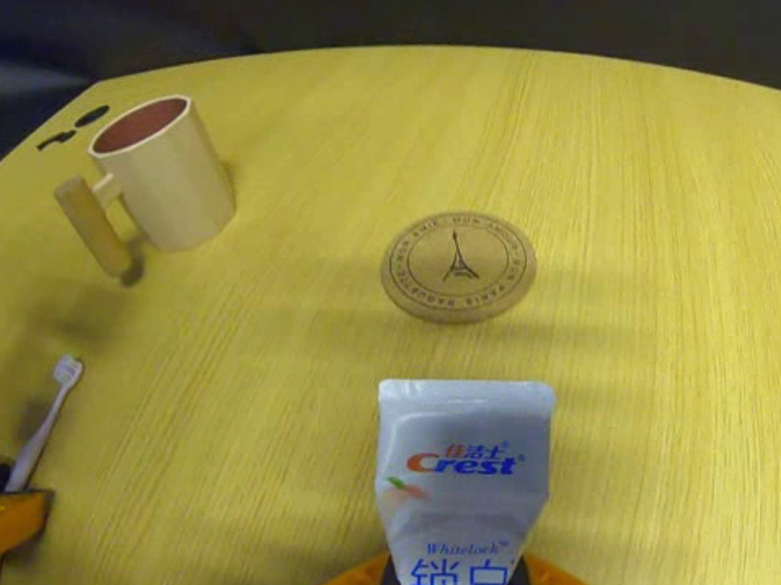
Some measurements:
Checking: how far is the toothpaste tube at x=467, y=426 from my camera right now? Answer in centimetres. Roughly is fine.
14
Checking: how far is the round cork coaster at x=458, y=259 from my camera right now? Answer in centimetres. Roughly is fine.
31
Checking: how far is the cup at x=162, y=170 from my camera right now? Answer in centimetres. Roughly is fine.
29
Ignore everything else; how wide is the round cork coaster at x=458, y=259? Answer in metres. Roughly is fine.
0.09
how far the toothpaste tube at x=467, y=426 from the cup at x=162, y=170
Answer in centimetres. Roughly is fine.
28
